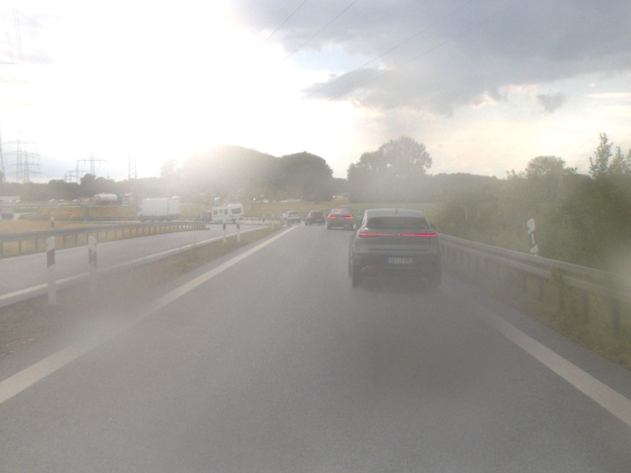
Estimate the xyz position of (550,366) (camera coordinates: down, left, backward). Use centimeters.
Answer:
(122, -232, -895)

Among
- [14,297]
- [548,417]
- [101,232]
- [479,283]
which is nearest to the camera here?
[548,417]

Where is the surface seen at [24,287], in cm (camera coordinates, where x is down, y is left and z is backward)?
(78, 467, -1490)

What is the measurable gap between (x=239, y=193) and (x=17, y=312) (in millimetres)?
26024

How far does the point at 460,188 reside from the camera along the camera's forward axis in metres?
45.6

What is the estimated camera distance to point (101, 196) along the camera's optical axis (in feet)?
49.9

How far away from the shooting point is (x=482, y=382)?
8.05m

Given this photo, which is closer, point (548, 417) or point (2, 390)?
point (548, 417)

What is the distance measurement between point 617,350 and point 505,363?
1.70 metres

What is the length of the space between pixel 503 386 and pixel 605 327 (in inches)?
175

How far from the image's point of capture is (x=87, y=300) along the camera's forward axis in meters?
15.2

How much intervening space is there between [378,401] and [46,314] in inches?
316

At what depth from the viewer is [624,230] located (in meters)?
18.1

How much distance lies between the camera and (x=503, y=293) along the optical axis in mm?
16233

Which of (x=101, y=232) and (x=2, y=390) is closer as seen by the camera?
(x=2, y=390)

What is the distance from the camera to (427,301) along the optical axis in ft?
55.1

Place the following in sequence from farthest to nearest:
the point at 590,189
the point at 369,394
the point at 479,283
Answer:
the point at 590,189, the point at 479,283, the point at 369,394

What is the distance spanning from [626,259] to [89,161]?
1013 centimetres

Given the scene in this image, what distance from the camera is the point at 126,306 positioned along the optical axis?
1526 cm

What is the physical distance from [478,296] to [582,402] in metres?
8.99

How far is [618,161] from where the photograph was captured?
18.6m

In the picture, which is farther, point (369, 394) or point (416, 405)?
point (369, 394)

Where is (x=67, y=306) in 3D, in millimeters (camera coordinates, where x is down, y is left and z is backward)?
(1073, 3961, -14805)
